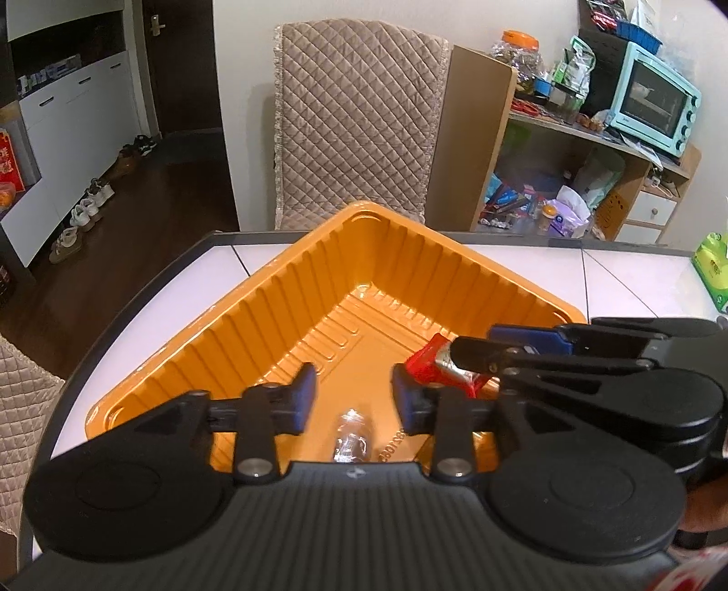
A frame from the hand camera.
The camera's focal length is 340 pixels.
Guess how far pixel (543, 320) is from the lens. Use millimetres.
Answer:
223 mm.
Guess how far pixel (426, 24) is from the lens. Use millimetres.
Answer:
774 mm.
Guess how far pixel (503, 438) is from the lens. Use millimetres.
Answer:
76 mm.
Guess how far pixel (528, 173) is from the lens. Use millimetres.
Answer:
1001 mm.
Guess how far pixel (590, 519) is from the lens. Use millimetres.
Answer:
36 mm.
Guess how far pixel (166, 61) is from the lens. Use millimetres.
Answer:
1898 mm.
